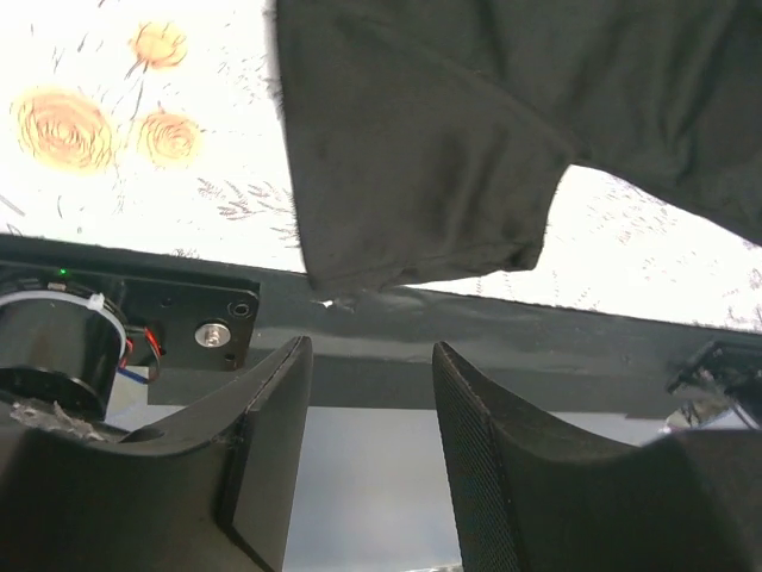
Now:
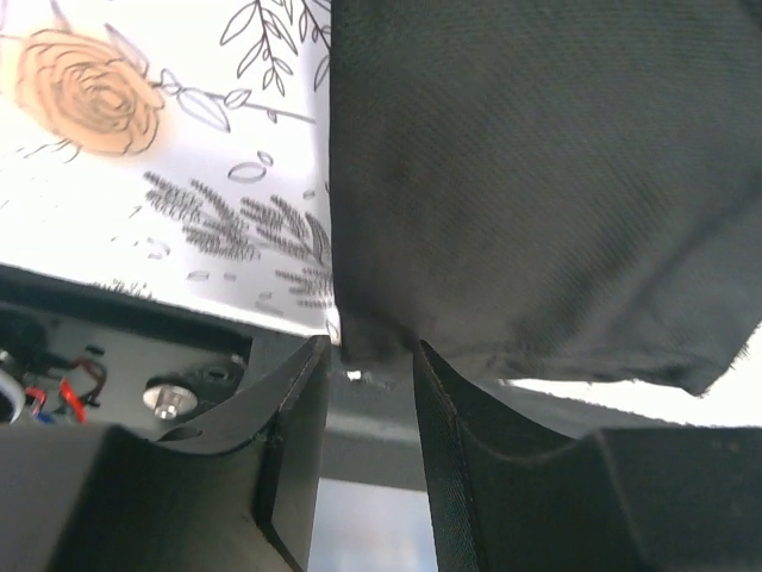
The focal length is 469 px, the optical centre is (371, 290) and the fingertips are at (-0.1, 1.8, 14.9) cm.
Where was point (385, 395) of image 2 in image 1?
[351, 315]
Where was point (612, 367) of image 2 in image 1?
[476, 263]
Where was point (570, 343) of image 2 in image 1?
[441, 247]
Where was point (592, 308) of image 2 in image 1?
[447, 219]
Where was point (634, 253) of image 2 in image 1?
[458, 178]
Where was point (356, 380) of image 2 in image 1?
[330, 306]
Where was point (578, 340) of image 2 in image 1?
[444, 244]
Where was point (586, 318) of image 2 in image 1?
[445, 227]
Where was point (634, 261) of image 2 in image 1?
[460, 183]
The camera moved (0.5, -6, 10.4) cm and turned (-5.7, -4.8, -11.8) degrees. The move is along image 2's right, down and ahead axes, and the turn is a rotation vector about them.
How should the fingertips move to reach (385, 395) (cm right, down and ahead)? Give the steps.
Match in image 1: (351, 315)
Lens distortion: small
With the camera's turn undone = (351, 315) rotated by (5.7, 4.8, 11.8) degrees = (390, 268)
Shift in y = 268 − 395 = -127 px
Pixels from centre = 268 − 290 = -22 px
Depth = (focal length × move down − pixels from centre × move ahead) ÷ shift = (469 × (-6) − (-22) × 10.4) ÷ (-127) = (-2814 − (-228.8)) ÷ (-127) = -2585.2 ÷ (-127) = 20.4 cm
Right of the camera = (x − centre x) × depth ÷ focal length = (385 − 371) × 20.4 ÷ 469 = 0.6 cm
Down from the camera = (y − centre y) × depth ÷ focal length = (395 − 290) × 20.4 ÷ 469 = 4.6 cm
Offset = (right, down, depth) − fingertips = (0.6, 4.6, 20.4) − (-0.1, 1.8, 14.9) = (0.7, 2.8, 5.5) cm
Between the fingers? no
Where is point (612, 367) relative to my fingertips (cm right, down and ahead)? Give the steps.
Match in image 1: (476, 263)
Lens distortion: small
With the camera's turn undone = (476, 263) rotated by (5.7, 4.8, 11.8) degrees = (527, 242)
Shift in y = 242 − 367 = -125 px
Pixels from centre = 242 − 290 = -48 px
Depth = (focal length × move down − pixels from centre × move ahead) ÷ shift = (469 × (-6) − (-48) × 10.4) ÷ (-125) = (-2814 − (-499.2)) ÷ (-125) = -2314.8 ÷ (-125) = 18.5 cm
Right of the camera = (x − centre x) × depth ÷ focal length = (612 − 371) × 18.5 ÷ 469 = 9.5 cm
Down from the camera = (y − centre y) × depth ÷ focal length = (367 − 290) × 18.5 ÷ 469 = 3.0 cm
Offset = (right, down, depth) − fingertips = (9.5, 3.0, 18.5) − (-0.1, 1.8, 14.9) = (9.6, 1.2, 3.6) cm
Between the fingers? no
